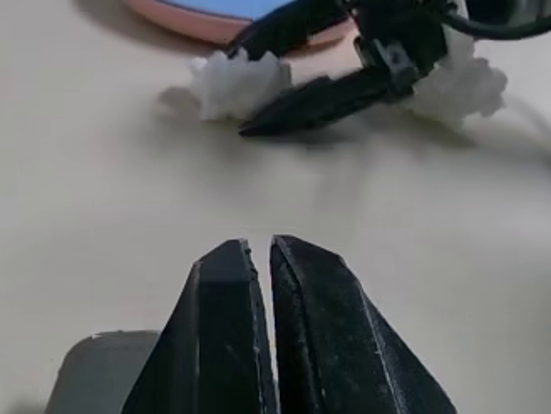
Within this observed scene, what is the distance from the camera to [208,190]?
11.37 inches

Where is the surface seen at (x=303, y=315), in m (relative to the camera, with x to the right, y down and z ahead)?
(0.003, 0.012, 0.075)

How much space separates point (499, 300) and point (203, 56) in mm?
225

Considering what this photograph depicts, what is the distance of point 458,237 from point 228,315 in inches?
9.27

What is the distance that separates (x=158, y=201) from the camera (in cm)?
27.6

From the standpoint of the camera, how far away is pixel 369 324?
0.245 ft

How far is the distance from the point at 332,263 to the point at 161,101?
27.4 centimetres

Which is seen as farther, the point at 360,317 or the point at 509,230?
the point at 509,230

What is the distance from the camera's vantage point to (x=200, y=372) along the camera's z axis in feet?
0.213

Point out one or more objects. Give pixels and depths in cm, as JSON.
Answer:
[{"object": "pink plate", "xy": [163, 10], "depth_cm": 39.6}]

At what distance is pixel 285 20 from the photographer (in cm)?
34.0

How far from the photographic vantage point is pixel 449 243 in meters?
0.289

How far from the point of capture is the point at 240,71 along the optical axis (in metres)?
0.329

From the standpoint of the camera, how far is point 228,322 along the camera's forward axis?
7.2cm

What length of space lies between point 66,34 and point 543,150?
0.280 metres

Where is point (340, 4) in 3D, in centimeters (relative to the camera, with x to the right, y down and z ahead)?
(3.2, -10.0, 32.9)

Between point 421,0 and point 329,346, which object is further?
point 421,0

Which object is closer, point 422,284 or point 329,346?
point 329,346
